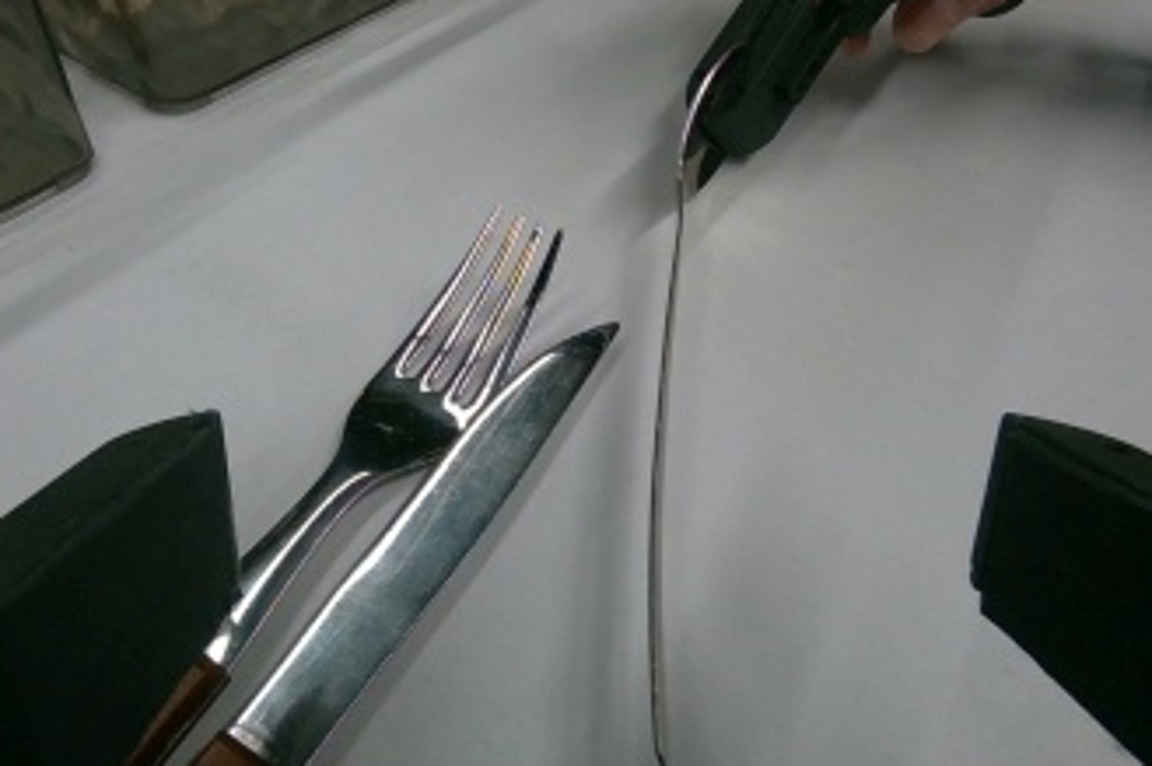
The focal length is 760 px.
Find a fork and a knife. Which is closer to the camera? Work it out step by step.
Fork: pixel (439, 379), depth ~ 15.9 cm
Knife: pixel (260, 750), depth ~ 10.8 cm
Comparison: 10.8 < 15.9
Closer: knife
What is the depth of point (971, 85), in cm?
27.5
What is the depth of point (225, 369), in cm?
15.5
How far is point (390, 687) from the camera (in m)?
0.12
